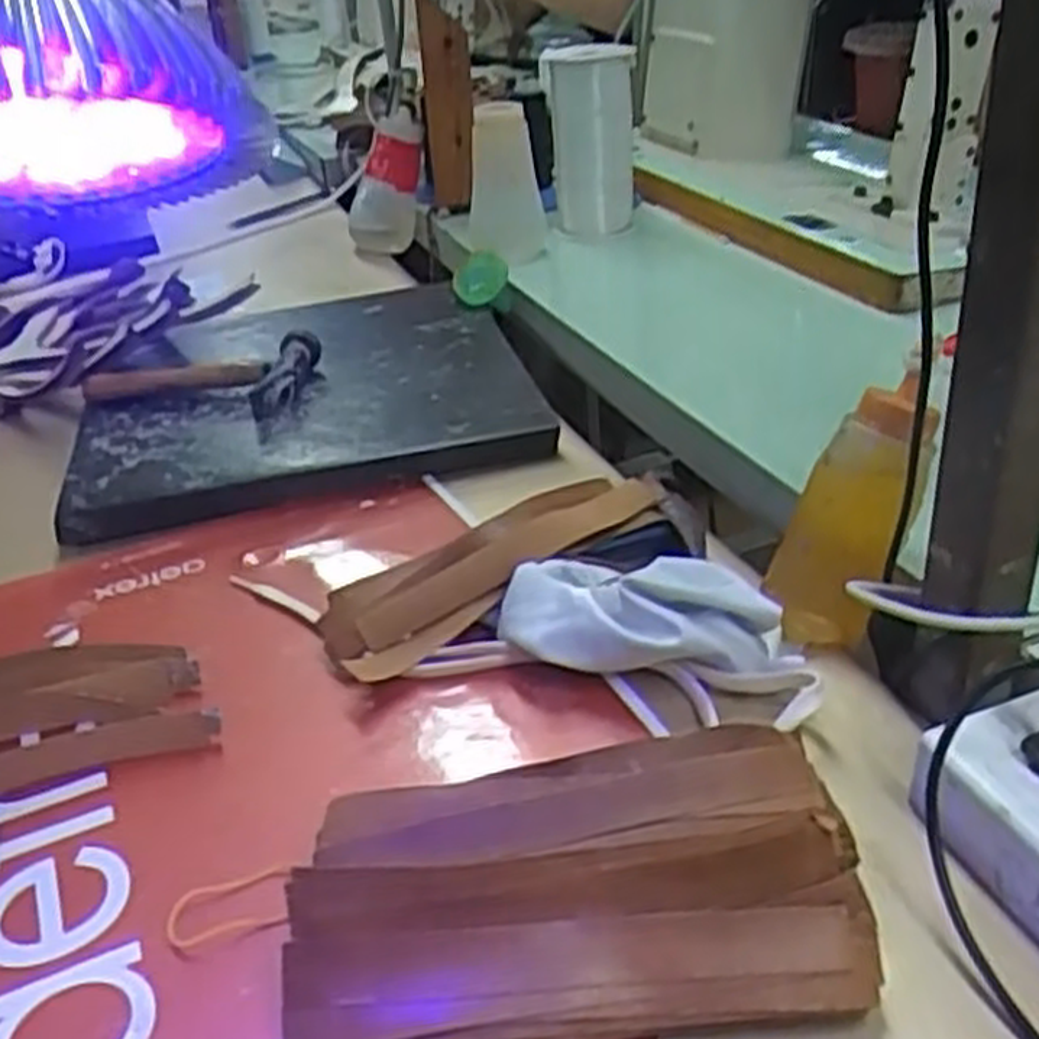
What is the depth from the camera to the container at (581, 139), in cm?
97.1
